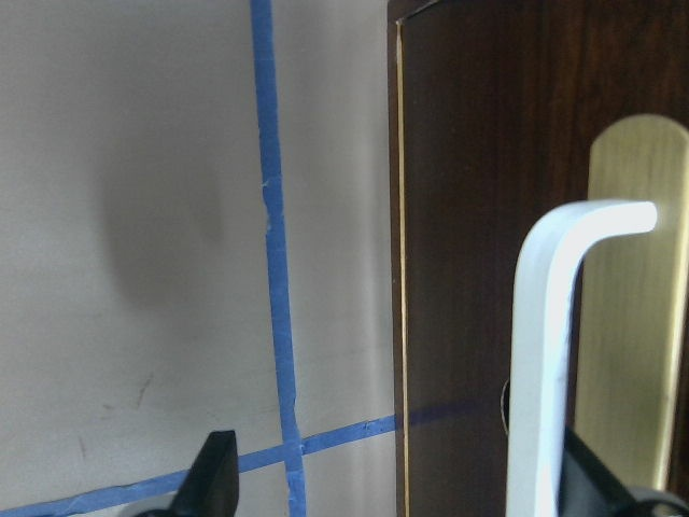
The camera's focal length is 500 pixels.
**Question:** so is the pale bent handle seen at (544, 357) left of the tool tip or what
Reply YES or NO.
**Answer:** NO

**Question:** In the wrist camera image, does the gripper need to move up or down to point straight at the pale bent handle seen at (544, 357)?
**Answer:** Direction: up.

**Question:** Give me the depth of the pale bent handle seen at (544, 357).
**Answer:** About 120mm from the camera.

